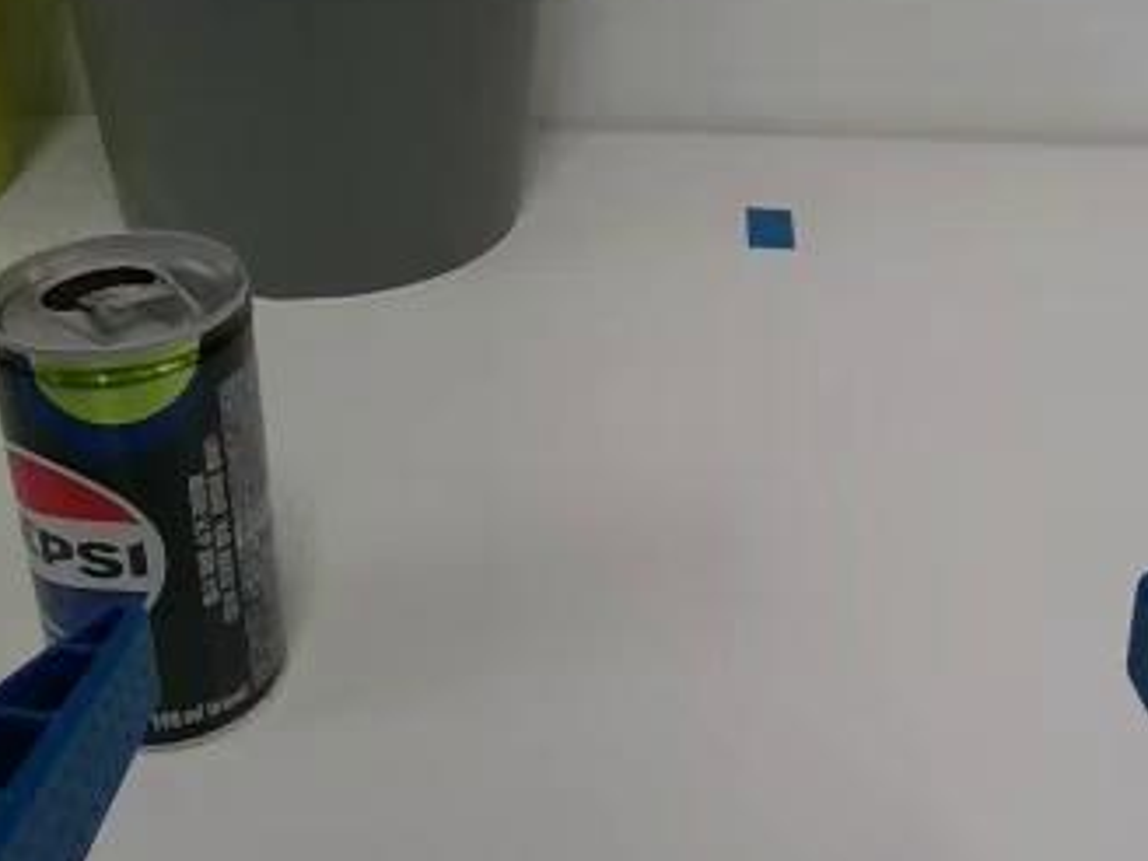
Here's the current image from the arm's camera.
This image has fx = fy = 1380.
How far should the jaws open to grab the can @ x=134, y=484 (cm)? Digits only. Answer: 4.9
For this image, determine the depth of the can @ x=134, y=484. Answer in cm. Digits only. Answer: 27.0
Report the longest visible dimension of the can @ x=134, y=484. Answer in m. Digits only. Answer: 0.113
